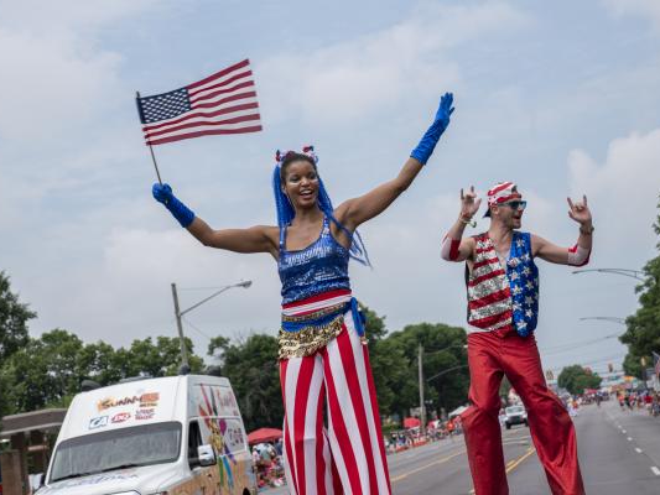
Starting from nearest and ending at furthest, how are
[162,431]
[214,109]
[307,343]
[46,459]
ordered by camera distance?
[307,343] → [214,109] → [162,431] → [46,459]

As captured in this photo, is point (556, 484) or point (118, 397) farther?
point (118, 397)

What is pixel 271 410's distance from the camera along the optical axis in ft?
238

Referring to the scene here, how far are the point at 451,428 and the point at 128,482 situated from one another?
59013 millimetres

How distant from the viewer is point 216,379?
46.5ft

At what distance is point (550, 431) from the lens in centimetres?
587

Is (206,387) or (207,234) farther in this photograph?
(206,387)

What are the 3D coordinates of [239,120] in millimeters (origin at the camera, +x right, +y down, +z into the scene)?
(-578, -812, 6877)

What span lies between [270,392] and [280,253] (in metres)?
68.9

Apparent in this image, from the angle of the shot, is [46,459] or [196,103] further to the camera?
[46,459]

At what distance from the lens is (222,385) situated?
1452 cm

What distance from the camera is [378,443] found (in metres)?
4.76

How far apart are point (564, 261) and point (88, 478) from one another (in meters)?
6.40

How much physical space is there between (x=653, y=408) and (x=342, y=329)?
202 feet

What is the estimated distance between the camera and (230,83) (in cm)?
695

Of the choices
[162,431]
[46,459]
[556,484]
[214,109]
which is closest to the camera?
[556,484]

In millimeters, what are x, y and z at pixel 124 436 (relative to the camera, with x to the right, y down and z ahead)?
(-2236, 2054, 11704)

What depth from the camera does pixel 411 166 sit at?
497 cm

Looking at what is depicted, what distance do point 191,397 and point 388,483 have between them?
25.6ft

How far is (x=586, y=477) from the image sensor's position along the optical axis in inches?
659

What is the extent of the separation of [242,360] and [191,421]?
65.7 metres

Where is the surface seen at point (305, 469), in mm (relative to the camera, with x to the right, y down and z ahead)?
(-109, 981, 4743)

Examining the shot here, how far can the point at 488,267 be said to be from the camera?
624 centimetres
